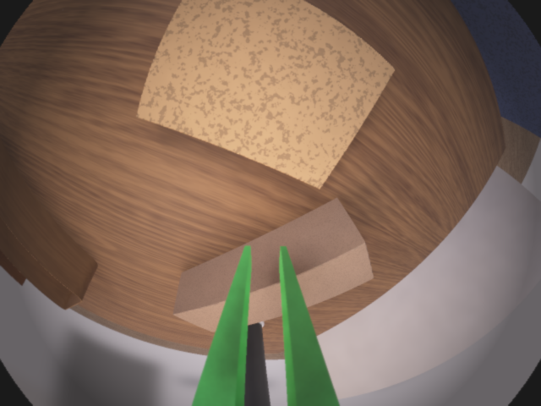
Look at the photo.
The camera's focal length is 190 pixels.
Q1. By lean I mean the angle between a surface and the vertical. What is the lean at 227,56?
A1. about 90 degrees

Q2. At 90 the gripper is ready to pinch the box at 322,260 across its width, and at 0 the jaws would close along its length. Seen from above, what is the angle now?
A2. about 31 degrees

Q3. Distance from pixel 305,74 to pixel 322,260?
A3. about 143 mm

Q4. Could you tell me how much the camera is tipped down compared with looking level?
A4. about 55 degrees

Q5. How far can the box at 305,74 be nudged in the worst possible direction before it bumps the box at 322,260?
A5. about 43 mm

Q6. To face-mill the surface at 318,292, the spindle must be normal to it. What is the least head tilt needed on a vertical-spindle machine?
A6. about 0 degrees

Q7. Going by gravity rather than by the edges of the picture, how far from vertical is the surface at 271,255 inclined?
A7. about 0 degrees

